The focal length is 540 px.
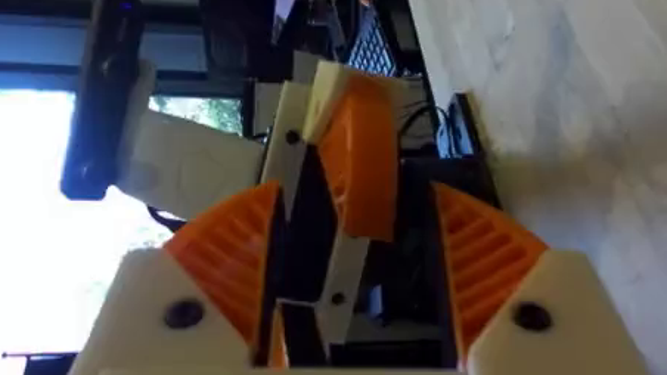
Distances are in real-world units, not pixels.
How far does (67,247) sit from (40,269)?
16.3 cm

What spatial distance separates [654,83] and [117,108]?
11.58 inches

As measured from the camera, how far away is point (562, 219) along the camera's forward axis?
34.6cm

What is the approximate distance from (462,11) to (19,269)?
2.931 metres

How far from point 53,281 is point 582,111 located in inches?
118.78

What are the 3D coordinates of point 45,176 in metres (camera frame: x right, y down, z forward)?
(-1.595, -0.063, 3.019)

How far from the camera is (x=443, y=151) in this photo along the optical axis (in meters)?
0.544

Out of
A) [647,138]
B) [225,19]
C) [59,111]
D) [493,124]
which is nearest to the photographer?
[647,138]

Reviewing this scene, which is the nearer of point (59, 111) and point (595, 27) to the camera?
point (595, 27)

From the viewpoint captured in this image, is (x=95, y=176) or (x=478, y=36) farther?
(x=478, y=36)

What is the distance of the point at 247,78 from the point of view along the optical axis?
2134 mm

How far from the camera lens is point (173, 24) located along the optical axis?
3350mm

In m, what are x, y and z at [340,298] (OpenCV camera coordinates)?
(0.004, 0.059, 0.287)

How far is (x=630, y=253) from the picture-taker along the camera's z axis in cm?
28.1

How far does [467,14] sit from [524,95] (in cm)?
15.3

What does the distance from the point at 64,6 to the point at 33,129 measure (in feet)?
2.597

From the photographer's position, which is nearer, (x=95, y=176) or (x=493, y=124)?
(x=95, y=176)

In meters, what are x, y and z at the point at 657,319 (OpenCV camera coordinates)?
(0.158, 0.064, 0.262)

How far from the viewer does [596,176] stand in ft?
1.018

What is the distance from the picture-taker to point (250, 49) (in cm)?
201.4

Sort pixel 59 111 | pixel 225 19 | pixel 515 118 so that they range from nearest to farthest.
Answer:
pixel 515 118 → pixel 225 19 → pixel 59 111

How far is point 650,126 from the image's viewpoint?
267mm

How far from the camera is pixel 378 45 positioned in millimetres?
830
